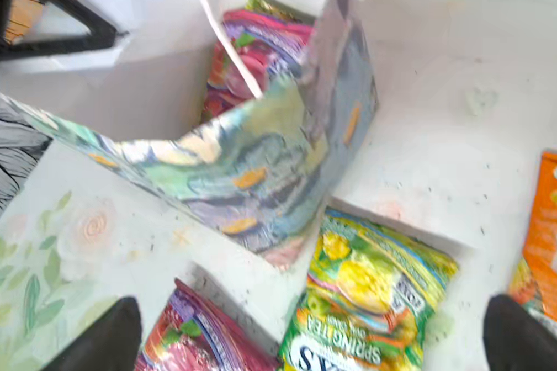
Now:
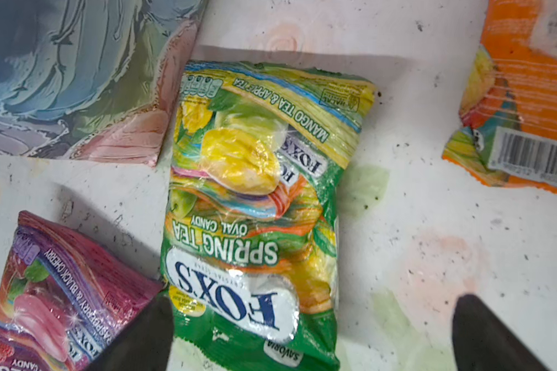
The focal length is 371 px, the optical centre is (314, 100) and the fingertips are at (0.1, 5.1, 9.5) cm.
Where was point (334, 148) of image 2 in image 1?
[430, 296]
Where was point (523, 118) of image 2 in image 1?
[545, 308]
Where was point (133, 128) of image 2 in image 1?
[278, 242]
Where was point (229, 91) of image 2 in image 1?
[362, 239]
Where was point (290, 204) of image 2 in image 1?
[397, 324]
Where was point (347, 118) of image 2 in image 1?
[440, 278]
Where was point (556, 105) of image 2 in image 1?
out of view
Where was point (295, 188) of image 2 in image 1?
[401, 315]
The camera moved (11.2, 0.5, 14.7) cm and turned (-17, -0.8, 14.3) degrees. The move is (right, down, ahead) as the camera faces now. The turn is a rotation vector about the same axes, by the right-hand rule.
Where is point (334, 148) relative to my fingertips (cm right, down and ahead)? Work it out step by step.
In image 1: (430, 296)
Lens distortion: small
Corrected for the turn = (430, 296) rotated by (17, 0.8, -14.3) degrees = (453, 142)
Shift in x = 453 − 334 = 119 px
Pixels from centre = 453 − 314 = 139 px
Depth = (focal length × move right − pixels from centre × move ahead) / shift = (371 × 11.2 − 139 × 14.7) / 119 = (4155.2 − 2043.3) / 119 = 2111.9 / 119 = 17.7 cm
Right of the camera = (x − centre x) × depth / focal length = (334 − 314) × 17.7 / 371 = 1.0 cm
Down from the camera = (y − centre y) × depth / focal length = (148 − 100) × 17.7 / 371 = 2.3 cm
From the fingertips = (right, down, depth) − fingertips = (1.0, 2.3, 17.7) − (0.1, 5.1, 9.5) = (0.9, -2.8, 8.2) cm
Between the fingers? no
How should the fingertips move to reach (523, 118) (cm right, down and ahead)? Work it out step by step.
In image 1: (545, 308)
Lens distortion: small
Corrected for the turn = (545, 308) rotated by (17, 0.8, -14.3) degrees = (559, 127)
Shift in x = 559 − 523 = 36 px
Pixels from centre = 559 − 314 = 245 px
Depth = (focal length × move right − pixels from centre × move ahead) / shift = (371 × 11.2 − 245 × 14.7) / 36 = (4155.2 − 3601.5) / 36 = 553.7 / 36 = 15.4 cm
Right of the camera = (x − centre x) × depth / focal length = (523 − 314) × 15.4 / 371 = 8.7 cm
Down from the camera = (y − centre y) × depth / focal length = (118 − 100) × 15.4 / 371 = 0.7 cm
From the fingertips = (right, down, depth) − fingertips = (8.7, 0.7, 15.4) − (0.1, 5.1, 9.5) = (8.6, -4.4, 5.9) cm
Between the fingers? no
